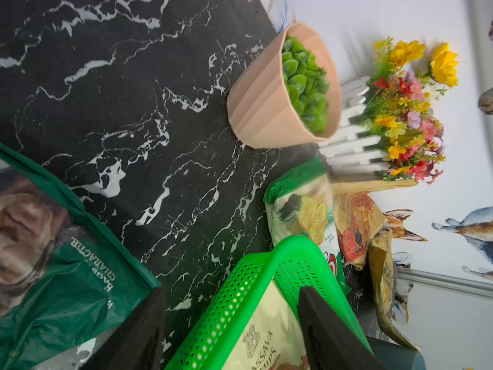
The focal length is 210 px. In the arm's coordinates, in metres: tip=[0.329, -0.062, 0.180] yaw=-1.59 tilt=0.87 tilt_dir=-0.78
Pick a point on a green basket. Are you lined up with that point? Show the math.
Green basket: pixel (295, 264)
Spot straight below the gripper: (135, 245)
Gap right in the picture ≈ 0.196 m
Gap up in the picture ≈ -0.035 m
Picture right, in the arm's axes = (cos(yaw), sin(yaw)) = (cos(-1.59), sin(-1.59)) = (-0.019, -1.000)
Picture up, in the arm's axes = (-sin(yaw), cos(yaw)) = (1.000, -0.019)
Move = gap right × picture right + gap up × picture up = 0.196 × (-0.019, -1.000) + (-0.035) × (1.000, -0.019) = (-0.039, -0.195) m
Target = tip + move = (0.329, -0.062) + (-0.039, -0.195) = (0.290, -0.257) m
Distance to move = √((-0.039)² + (-0.195)²) = 0.199 m
Lined up (within 0.02 m)? 0.199 ≥ 0.02, so no
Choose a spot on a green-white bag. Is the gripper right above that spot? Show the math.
Green-white bag: pixel (45, 280)
Spot straight below the gripper: (135, 245)
Gap right in the picture ≈ -0.071 m
Gap up in the picture ≈ -0.012 m
Picture right, in the arm's axes = (cos(yaw), sin(yaw)) = (cos(-1.59), sin(-1.59)) = (-0.019, -1.000)
Picture up, in the arm's axes = (-sin(yaw), cos(yaw)) = (1.000, -0.019)
Move = gap right × picture right + gap up × picture up = -0.071 × (-0.019, -1.000) + (-0.012) × (1.000, -0.019) = (-0.011, 0.071) m
Target = tip + move = (0.329, -0.062) + (-0.011, 0.071) = (0.318, 0.009) m
Distance to move = √((-0.011)² + 0.071²) = 0.072 m
Lined up (within 0.02 m)? 0.072 ≥ 0.02, so no
